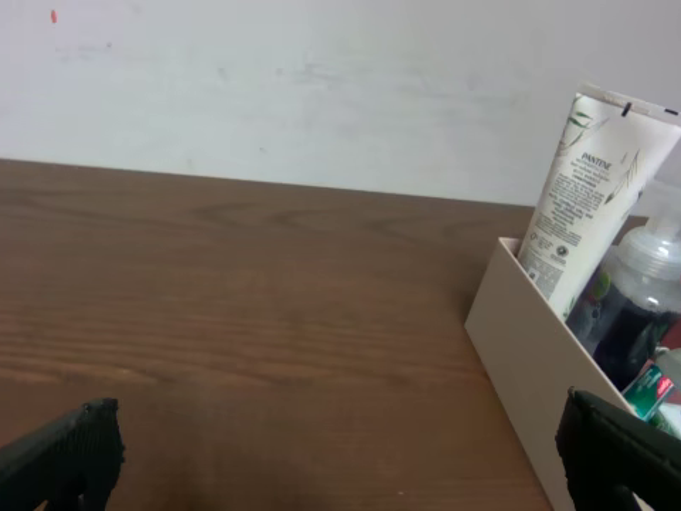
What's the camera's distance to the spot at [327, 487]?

25.8 cm.

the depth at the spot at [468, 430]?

31.0 cm.

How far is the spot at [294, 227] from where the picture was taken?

51.7 cm.

